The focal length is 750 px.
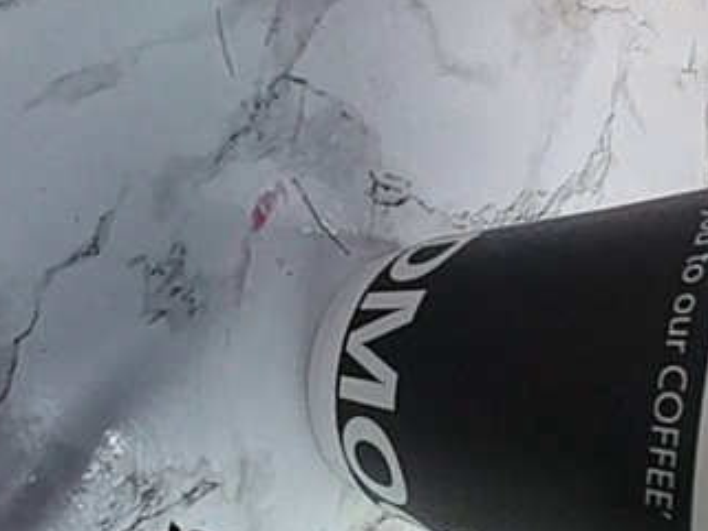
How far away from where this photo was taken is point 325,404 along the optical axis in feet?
0.503

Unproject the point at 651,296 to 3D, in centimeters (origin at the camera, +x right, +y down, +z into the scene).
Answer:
(4.0, 0.5, 9.4)

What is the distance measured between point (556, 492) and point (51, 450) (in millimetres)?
86

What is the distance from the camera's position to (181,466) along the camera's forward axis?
0.142 m

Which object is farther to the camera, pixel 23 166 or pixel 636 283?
pixel 23 166

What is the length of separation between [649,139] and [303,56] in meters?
0.164

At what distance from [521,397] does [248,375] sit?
6.5 cm

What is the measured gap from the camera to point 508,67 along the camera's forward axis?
0.208 meters

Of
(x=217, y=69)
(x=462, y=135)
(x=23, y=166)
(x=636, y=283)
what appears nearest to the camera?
(x=636, y=283)

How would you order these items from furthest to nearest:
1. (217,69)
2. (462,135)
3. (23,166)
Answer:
1. (462,135)
2. (217,69)
3. (23,166)

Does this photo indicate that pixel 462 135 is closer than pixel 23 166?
No

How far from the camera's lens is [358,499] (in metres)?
0.172

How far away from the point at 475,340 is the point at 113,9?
0.293ft

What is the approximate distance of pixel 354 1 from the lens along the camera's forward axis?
0.169 m

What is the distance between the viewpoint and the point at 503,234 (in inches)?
5.31

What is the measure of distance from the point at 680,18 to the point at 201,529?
0.916 feet

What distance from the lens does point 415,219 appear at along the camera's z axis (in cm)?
18.3

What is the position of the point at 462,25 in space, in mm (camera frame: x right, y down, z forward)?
(30, -65, 195)

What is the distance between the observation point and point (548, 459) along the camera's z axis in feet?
0.329

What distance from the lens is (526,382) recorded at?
10.6 centimetres

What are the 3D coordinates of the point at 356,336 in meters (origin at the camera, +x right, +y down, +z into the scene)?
(0.000, 0.014, 0.146)
